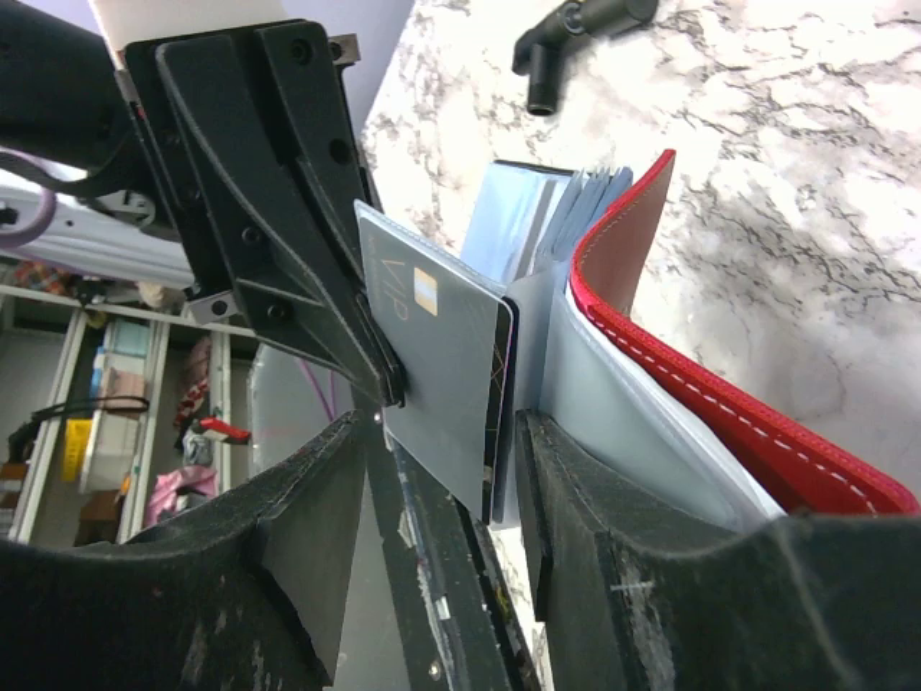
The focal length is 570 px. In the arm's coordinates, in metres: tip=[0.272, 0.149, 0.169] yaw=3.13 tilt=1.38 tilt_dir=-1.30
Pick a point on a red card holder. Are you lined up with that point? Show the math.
Red card holder: pixel (808, 474)
Where the gripper would land, going straight down: (457, 425)
Error right in the picture ≈ 0.079 m
Error up in the picture ≈ -0.022 m
Picture right, in the arm's axes = (cos(yaw), sin(yaw)) = (cos(3.13), sin(3.13)) = (-1.000, 0.012)
Picture up, in the arm's axes = (-sin(yaw), cos(yaw)) = (-0.012, -1.000)
Move = error right × picture right + error up × picture up = 0.079 × (-1.000, 0.012) + (-0.022) × (-0.012, -1.000) = (-0.079, 0.023) m
Target = tip + move = (0.272, 0.149) + (-0.079, 0.023) = (0.193, 0.172) m
Distance to move = √((-0.079)² + 0.023²) = 0.082 m
Lined up (within 0.02 m)? 0.082 ≥ 0.02, so no
